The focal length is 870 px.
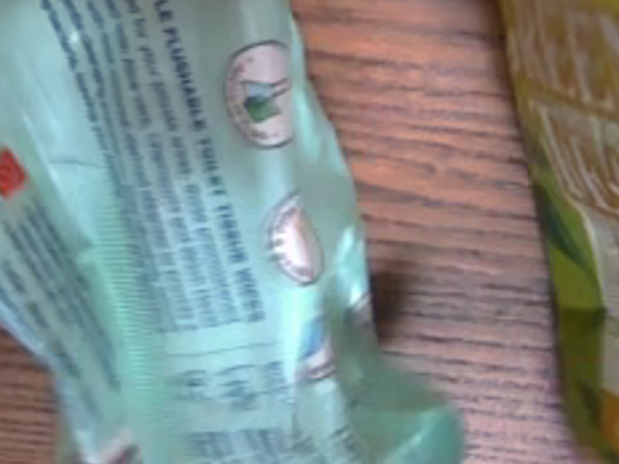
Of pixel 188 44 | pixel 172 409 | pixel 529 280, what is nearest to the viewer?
pixel 188 44

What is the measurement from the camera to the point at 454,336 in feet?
0.509

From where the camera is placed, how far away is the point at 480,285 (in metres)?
0.151

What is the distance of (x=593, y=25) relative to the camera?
94 mm

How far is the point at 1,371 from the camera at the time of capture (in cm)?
16.0

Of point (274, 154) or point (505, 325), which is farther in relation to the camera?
point (505, 325)

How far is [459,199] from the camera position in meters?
0.146

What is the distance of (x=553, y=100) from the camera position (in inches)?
4.58

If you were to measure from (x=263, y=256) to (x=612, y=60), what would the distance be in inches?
1.83

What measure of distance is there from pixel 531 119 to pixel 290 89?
0.136 ft

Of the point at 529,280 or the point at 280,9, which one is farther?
the point at 529,280

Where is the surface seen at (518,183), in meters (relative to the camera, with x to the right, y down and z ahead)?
(0.033, -0.008, 0.144)

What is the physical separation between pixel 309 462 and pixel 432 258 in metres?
0.042

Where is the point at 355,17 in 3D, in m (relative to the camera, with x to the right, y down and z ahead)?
(0.007, -0.033, 0.135)

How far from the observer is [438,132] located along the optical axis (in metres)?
0.141

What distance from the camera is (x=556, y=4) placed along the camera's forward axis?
0.100 metres

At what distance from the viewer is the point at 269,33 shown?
0.103m

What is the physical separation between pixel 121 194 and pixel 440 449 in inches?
2.46

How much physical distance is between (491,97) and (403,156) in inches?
0.65

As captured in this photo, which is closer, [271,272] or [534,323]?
[271,272]

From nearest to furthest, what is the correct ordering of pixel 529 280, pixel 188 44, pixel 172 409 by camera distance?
pixel 188 44
pixel 172 409
pixel 529 280

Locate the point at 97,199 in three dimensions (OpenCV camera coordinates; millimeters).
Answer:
(-28, -4, 114)

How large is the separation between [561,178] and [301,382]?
4.6 centimetres
